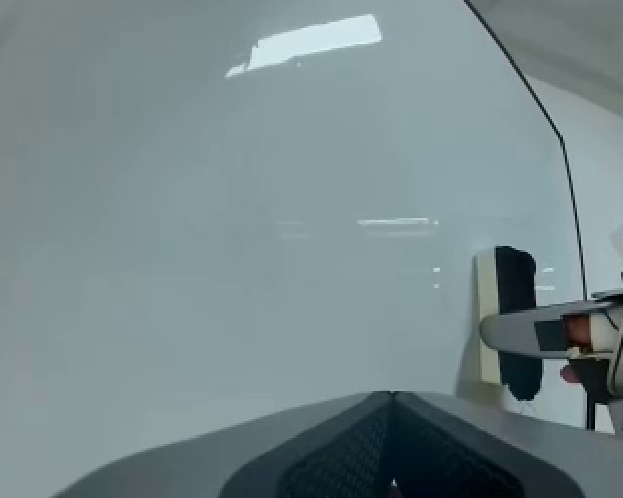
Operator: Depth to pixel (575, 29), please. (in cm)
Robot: 152.8 cm.
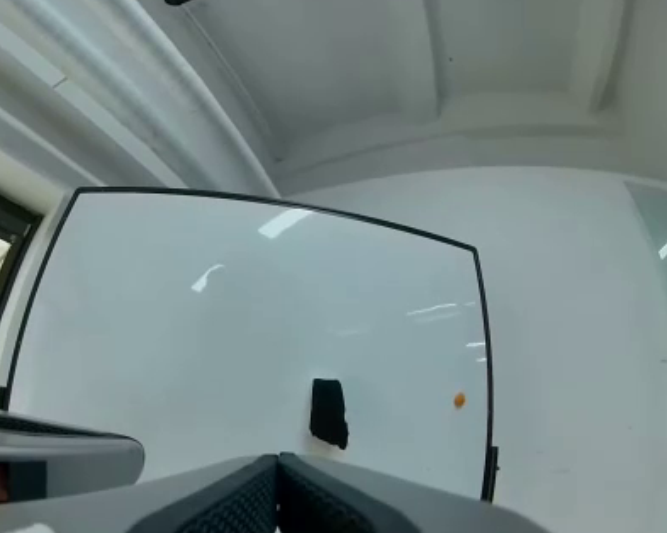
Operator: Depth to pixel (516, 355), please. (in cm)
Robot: 100.1 cm.
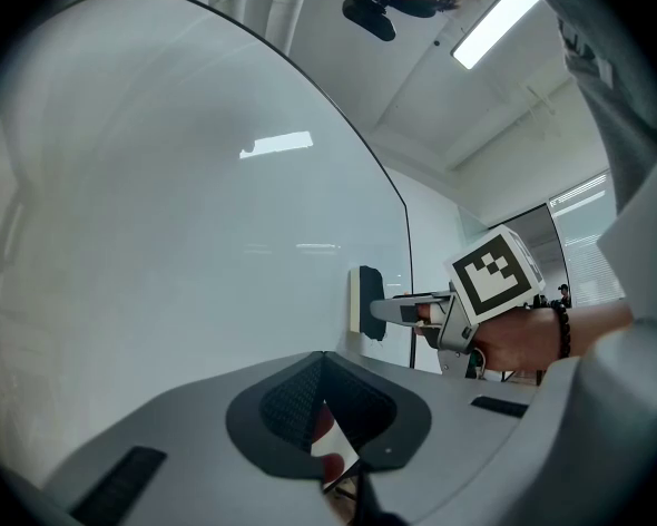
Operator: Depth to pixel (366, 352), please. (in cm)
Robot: 31.8 cm.
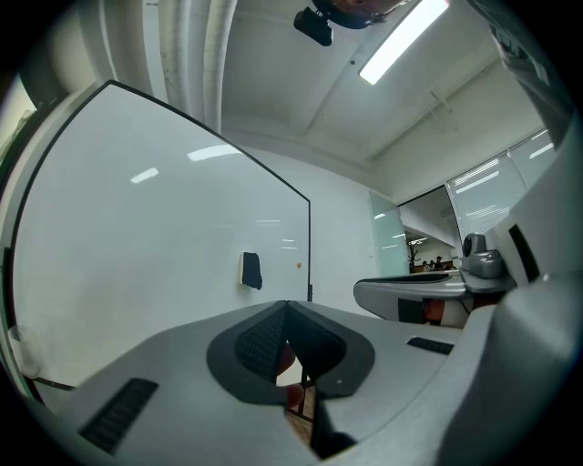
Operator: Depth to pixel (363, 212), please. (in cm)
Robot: 187.4 cm.
